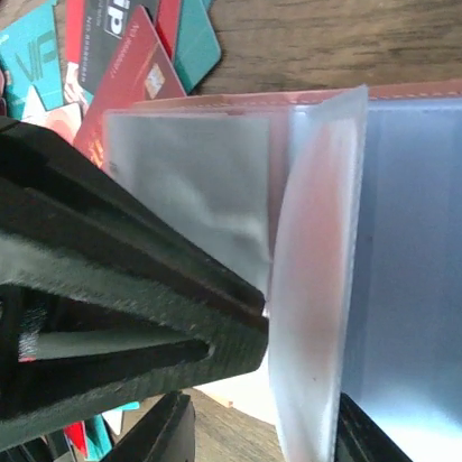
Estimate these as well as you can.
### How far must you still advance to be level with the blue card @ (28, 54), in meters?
Approx. 0.193 meters

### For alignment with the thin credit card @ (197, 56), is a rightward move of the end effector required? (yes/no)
No

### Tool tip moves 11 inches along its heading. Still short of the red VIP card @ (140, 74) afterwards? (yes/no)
No

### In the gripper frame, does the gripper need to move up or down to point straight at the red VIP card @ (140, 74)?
Up

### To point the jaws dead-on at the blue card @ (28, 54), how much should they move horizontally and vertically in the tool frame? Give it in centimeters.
12.7 centimeters left, 7.3 centimeters up

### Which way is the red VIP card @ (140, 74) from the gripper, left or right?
Left

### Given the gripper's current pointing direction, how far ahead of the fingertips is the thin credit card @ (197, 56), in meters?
Approx. 0.089 meters

